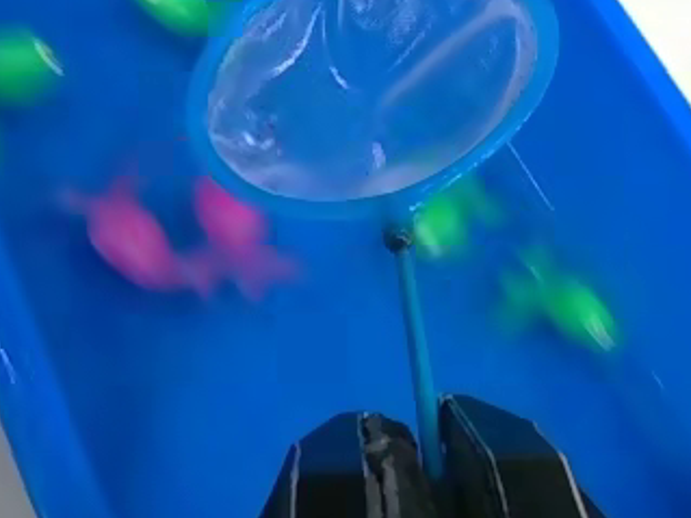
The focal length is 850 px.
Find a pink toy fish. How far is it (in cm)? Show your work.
Location: (239, 252)
Opposite edges: (198, 218), (288, 278)
Size in pixels = sqrt((288 - 198)^2 + (278 - 218)^2) = 108 px
Actual size ≈ 2.8 cm
Depth = focal length * actual size / size in pixels = 850 * 2.8 / 108 = 22.0 cm
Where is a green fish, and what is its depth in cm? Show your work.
Location: (542, 293)
Opposite edges: (512, 274), (607, 350)
Size in pixels = sqrt((607 - 512)^2 + (350 - 274)^2) = 122 px
Actual size ≈ 3.7 cm
Depth = focal length * actual size / size in pixels = 850 * 3.7 / 122 = 25.8 cm
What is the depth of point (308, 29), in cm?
18.2
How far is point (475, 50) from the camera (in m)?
0.176
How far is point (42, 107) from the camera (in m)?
0.222
